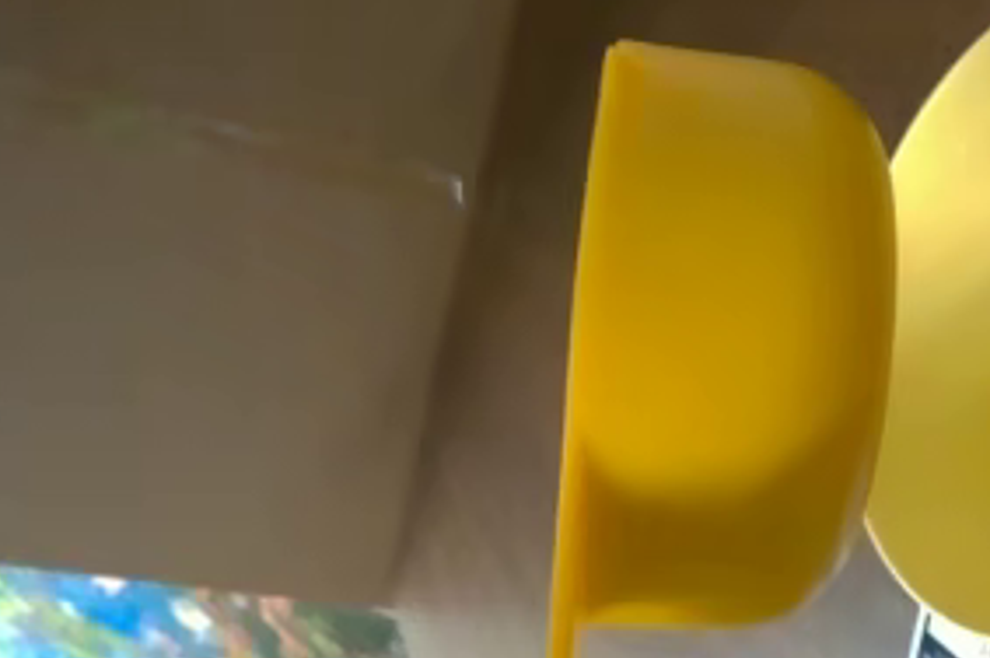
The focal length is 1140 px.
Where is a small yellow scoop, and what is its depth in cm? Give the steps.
Pixel: (739, 281)
Edges: (569, 414), (875, 437)
Apparent span = √((875 − 569)² + (437 − 414)²) = 307 px
Physical span ≈ 2.9 cm
Distance = focal length × physical span / apparent span = 1140 × 2.9 / 307 = 10.8 cm
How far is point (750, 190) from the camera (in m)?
0.106
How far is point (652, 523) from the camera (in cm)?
10.3
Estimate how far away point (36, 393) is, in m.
0.946
